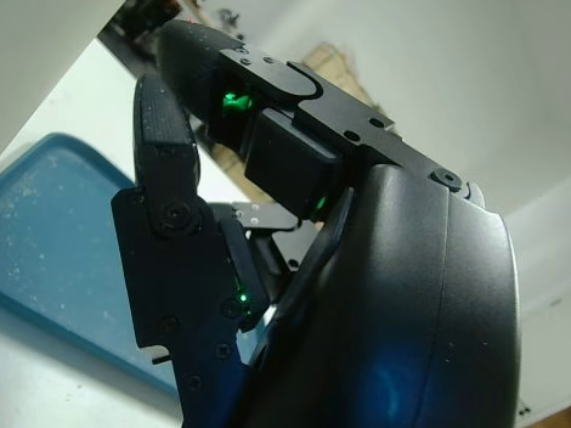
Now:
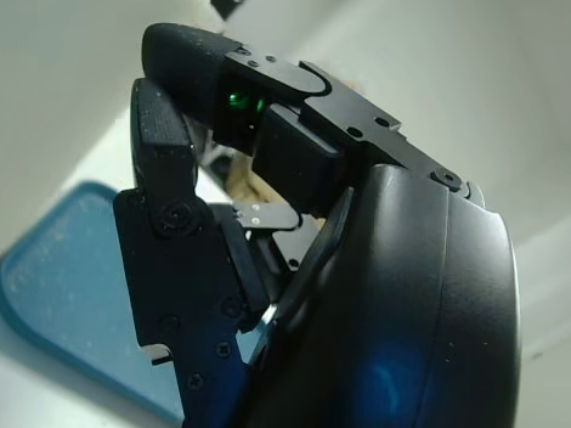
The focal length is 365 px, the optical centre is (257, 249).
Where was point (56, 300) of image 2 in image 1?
[24, 259]
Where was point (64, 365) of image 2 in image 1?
[35, 326]
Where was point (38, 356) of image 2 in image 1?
[4, 317]
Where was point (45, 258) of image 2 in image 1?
[10, 214]
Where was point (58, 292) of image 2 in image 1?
[26, 250]
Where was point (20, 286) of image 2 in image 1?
out of view
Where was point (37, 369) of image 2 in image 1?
[3, 330]
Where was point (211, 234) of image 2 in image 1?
on the gripper
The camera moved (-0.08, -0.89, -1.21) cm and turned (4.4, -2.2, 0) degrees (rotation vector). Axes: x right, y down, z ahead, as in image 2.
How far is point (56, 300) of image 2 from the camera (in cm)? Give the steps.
Same point in image 1: (24, 259)
Lens distortion: small
Without the rotation = (24, 259) rotated by (-4.4, 2.2, 0) degrees = (42, 287)
Shift in x = 42 - 56 = -14 px
Pixels from centre = 42 - 257 = -215 px
Depth = (focal length * move right - pixels from centre * move ahead) / shift = (365 * (-0.08) - (-215) * (-1.21)) / (-14) = (-29.2 - 260.15) / (-14) = -289.35 / (-14) = 20.7 cm
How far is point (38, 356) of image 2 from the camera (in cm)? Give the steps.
Same point in image 1: (4, 317)
Lens distortion: small
Without the rotation = (4, 317) rotated by (-4.4, 2.2, 0) degrees = (20, 344)
Shift in x = 20 - 38 = -18 px
Pixels from centre = 20 - 257 = -237 px
Depth = (focal length * move right - pixels from centre * move ahead) / shift = (365 * (-0.08) - (-237) * (-1.21)) / (-18) = (-29.2 - 286.77) / (-18) = -315.97 / (-18) = 17.6 cm
